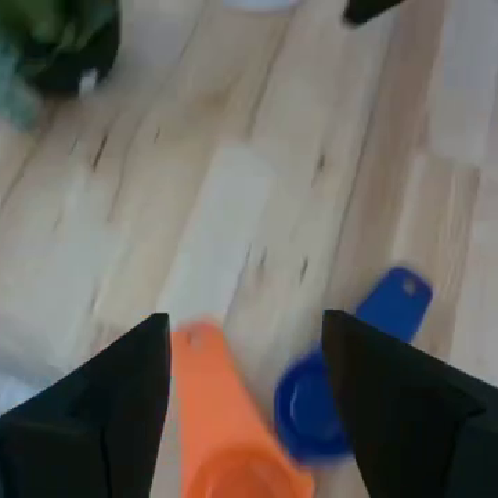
### If something is placed just left of the orange handle at (235,462) in the picture, is it on the side of the orange handle at (235,462) that faces the blue measuring cup at (392,309)?
no

### Sorting the orange handle at (235,462) and the blue measuring cup at (392,309) by pixel row counted from the top, smallest first, which ends up first in the list: the blue measuring cup at (392,309) or the orange handle at (235,462)?
the blue measuring cup

### Starting at the orange handle at (235,462) in the picture, which direction, left or right, leads horizontally to the blue measuring cup at (392,309)?
right

